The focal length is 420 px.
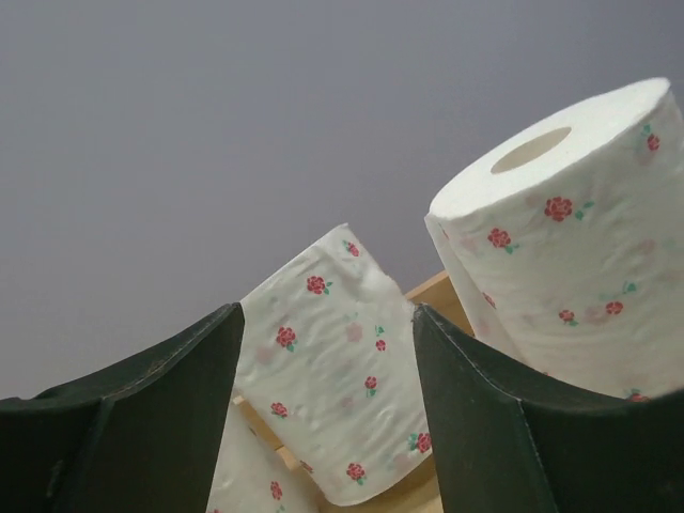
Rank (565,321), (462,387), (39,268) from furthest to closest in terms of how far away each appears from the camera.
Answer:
(39,268) → (565,321) → (462,387)

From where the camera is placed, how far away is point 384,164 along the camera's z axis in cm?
42.9

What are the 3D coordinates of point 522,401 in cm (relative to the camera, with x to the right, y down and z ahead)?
(2.8, 2.2, 6.5)

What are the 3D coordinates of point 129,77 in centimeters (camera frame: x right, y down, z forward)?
(-19.9, -17.0, 38.3)

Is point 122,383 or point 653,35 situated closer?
point 122,383

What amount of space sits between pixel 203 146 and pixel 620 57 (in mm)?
429

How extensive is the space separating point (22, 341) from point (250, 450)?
1.121 feet

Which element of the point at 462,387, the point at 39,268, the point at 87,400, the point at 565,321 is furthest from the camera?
the point at 39,268

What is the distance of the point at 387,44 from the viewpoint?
404 millimetres

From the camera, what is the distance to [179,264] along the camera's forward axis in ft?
1.38

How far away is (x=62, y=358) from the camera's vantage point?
42.1 cm

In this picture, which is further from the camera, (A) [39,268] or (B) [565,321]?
(A) [39,268]

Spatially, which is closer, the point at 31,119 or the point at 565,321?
the point at 565,321

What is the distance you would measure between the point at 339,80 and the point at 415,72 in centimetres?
7.6

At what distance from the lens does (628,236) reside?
0.15 m

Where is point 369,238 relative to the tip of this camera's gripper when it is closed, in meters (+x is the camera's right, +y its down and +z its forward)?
(0.032, -0.043, 0.291)

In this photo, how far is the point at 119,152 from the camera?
1.299 ft

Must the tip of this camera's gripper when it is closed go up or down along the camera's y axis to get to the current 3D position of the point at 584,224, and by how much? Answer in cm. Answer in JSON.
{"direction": "up", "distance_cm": 3.2}

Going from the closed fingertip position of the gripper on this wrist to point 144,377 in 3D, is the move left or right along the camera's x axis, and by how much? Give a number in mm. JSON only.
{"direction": "left", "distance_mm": 34}

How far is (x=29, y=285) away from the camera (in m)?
0.41

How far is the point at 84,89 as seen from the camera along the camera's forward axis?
0.38 m

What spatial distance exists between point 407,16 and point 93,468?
1.448 feet

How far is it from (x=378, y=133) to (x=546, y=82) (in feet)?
0.59

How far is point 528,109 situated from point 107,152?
1.381ft

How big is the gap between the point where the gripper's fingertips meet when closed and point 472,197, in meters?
0.08

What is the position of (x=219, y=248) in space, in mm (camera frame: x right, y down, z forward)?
(-127, -13, 423)

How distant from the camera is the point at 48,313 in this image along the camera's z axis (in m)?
0.41
